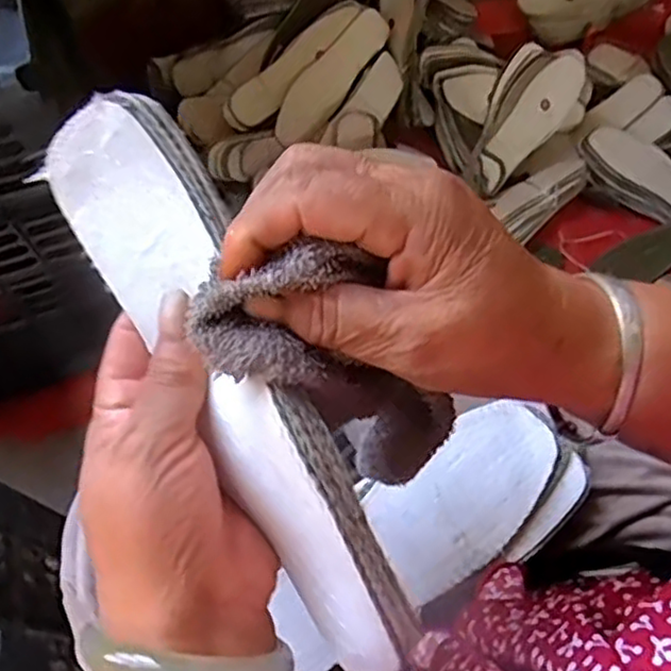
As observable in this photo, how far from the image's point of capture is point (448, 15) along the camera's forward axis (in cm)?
104.8

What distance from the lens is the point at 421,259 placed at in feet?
0.682

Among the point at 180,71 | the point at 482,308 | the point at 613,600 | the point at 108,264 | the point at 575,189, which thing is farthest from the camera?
the point at 180,71

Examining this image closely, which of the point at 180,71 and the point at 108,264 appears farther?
the point at 180,71

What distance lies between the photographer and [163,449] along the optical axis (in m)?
0.234

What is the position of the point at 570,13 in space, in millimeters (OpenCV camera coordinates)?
(398, -546, 1178)

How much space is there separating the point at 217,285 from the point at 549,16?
1152 millimetres

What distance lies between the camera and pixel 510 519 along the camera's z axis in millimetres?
376

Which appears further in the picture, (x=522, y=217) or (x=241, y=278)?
(x=522, y=217)

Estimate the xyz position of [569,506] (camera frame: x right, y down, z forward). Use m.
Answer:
(0.129, 0.095, 0.385)

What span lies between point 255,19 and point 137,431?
0.981 metres

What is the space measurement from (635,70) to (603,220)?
0.285 meters

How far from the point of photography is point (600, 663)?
235 mm

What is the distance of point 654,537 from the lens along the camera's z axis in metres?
0.388

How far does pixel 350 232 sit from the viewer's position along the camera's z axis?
0.207 m

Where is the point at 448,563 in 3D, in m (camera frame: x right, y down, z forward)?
(0.060, 0.121, 0.372)

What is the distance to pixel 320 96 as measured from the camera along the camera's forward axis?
1009mm

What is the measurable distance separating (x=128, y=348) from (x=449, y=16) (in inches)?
37.35

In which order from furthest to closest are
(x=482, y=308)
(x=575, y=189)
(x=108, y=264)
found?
(x=575, y=189), (x=108, y=264), (x=482, y=308)

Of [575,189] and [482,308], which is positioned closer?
[482,308]

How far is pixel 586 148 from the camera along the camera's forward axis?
1017 mm

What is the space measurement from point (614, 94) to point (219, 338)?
1.028 m

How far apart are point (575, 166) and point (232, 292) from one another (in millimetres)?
898
